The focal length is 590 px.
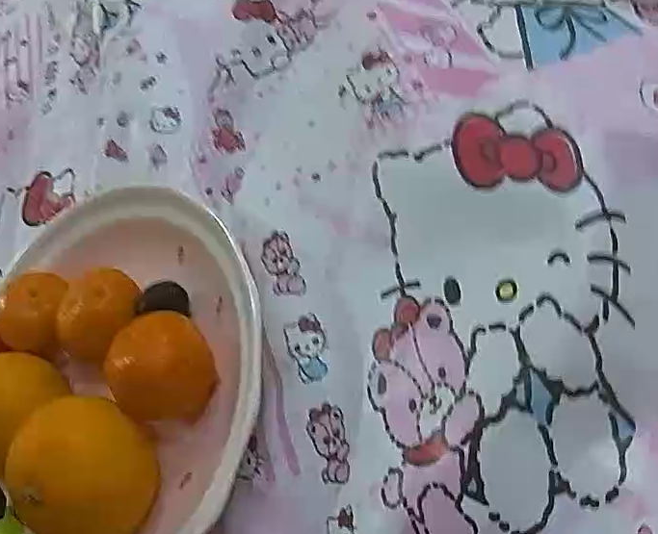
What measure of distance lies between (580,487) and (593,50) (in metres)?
0.151

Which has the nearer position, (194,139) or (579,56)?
(579,56)

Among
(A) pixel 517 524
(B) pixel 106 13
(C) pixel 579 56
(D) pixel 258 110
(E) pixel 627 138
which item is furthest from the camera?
(B) pixel 106 13

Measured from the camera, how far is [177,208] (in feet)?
0.817

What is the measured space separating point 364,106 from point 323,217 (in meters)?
0.050

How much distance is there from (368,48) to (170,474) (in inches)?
7.81

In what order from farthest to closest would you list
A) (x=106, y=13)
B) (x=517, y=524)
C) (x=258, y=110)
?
(x=106, y=13)
(x=258, y=110)
(x=517, y=524)

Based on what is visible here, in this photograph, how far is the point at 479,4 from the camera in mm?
231

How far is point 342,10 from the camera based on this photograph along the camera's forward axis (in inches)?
10.50

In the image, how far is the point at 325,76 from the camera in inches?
9.98

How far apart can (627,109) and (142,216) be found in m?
0.207

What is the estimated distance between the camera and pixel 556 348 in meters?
0.159

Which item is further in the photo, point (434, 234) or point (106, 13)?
point (106, 13)

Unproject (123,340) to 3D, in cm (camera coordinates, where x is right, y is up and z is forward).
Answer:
(-7.8, -2.7, 21.7)

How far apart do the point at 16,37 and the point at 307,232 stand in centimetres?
36.0

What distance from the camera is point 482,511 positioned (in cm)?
15.3

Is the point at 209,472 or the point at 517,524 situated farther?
the point at 209,472

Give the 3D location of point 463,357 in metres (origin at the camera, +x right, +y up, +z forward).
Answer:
(0.041, -0.025, 0.174)

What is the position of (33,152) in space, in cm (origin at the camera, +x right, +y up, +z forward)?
(-18.8, 8.5, 35.8)

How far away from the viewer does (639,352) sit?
160mm

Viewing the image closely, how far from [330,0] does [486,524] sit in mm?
240

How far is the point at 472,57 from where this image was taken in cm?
21.9

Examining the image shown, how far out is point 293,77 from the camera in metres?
0.265
